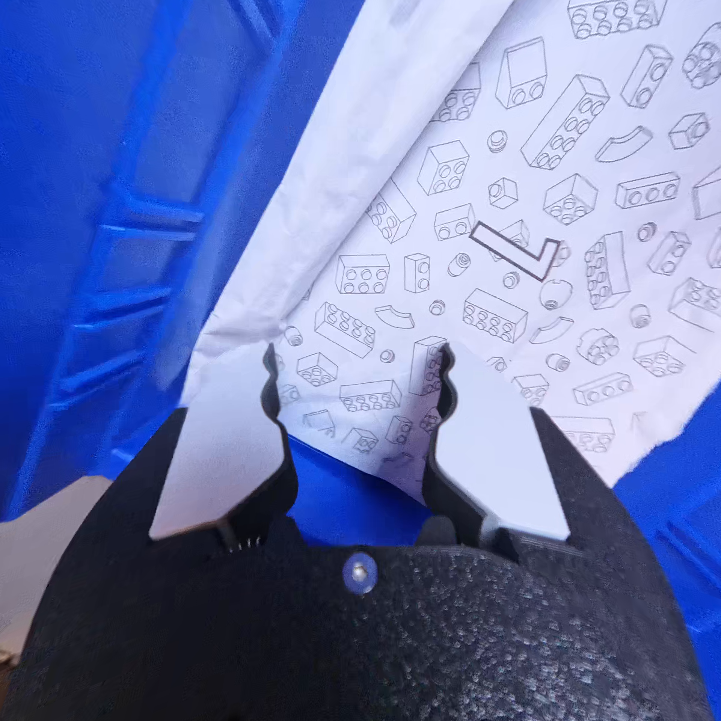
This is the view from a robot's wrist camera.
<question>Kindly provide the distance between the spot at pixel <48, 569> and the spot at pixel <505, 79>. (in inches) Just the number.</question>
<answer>14.8</answer>
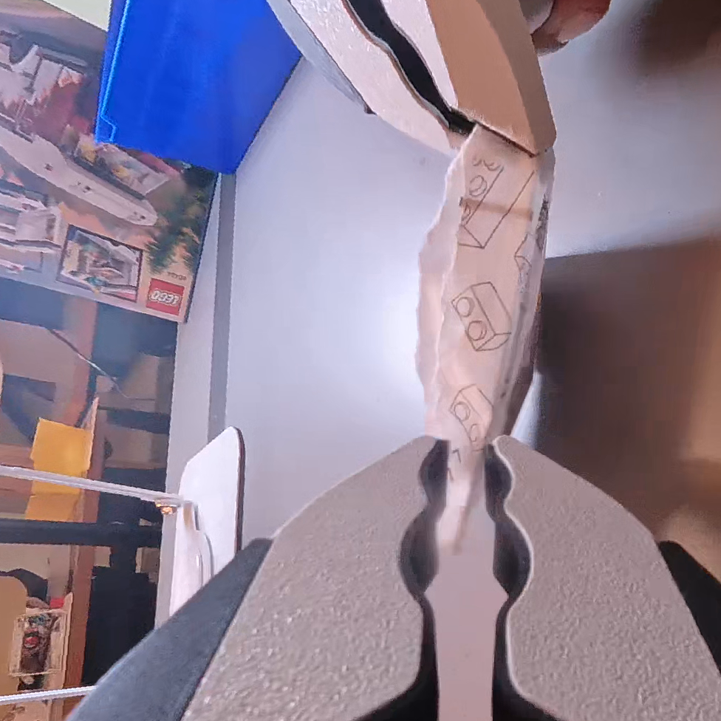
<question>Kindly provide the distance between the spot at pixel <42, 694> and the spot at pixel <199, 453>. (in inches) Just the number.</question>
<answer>8.1</answer>
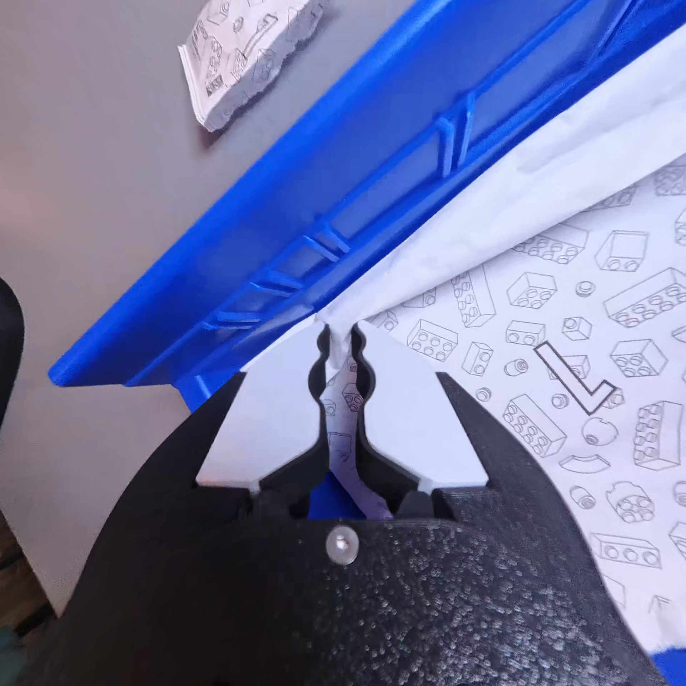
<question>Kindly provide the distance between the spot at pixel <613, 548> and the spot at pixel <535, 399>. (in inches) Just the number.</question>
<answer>2.7</answer>
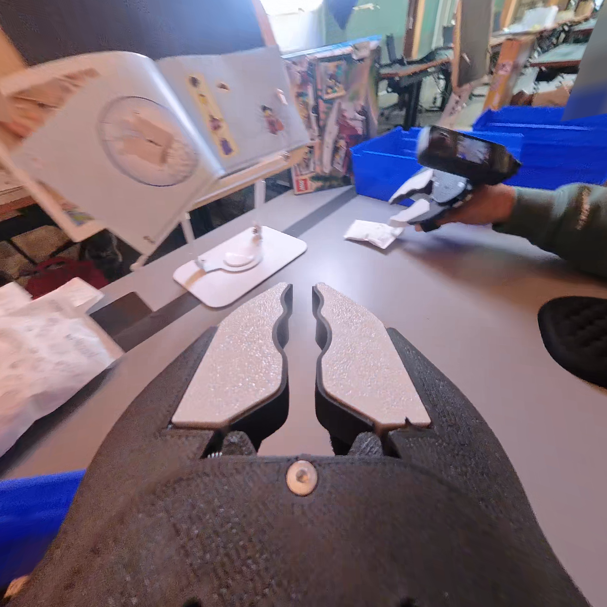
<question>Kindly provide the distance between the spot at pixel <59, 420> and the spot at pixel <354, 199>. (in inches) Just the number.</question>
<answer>26.0</answer>
